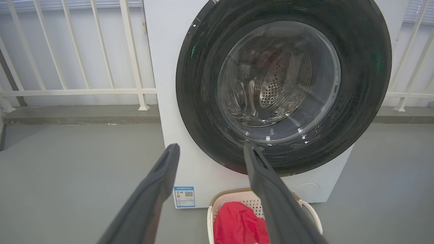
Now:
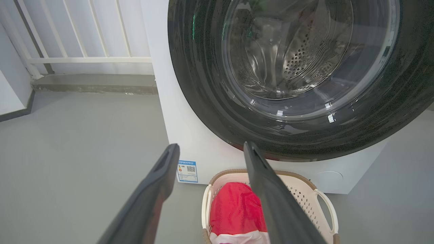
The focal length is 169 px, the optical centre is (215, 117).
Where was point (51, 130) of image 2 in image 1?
[31, 168]
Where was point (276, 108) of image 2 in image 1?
[262, 134]
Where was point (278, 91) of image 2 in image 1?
[259, 120]
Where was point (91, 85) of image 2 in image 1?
[71, 117]
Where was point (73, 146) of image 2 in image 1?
[58, 183]
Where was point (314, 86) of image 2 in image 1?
[288, 114]
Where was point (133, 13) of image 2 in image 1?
[118, 48]
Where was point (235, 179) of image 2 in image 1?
[232, 199]
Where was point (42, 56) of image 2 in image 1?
[16, 89]
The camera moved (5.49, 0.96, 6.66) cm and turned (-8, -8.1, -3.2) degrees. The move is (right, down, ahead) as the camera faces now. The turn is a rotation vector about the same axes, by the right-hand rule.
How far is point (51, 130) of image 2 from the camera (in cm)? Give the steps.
Same point in image 1: (31, 168)
Lens distortion: too large to triangulate
Estimated depth ≈ 75.0 cm
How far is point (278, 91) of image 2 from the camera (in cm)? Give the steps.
Same point in image 1: (259, 120)
Lens distortion: small
Corrected for the turn = (259, 120) rotated by (8, 8.1, 3.2) degrees = (287, 99)
Parallax in x = 287 - 278 = 9 px, too small to triangulate
Estimated depth ≈ 38.7 cm
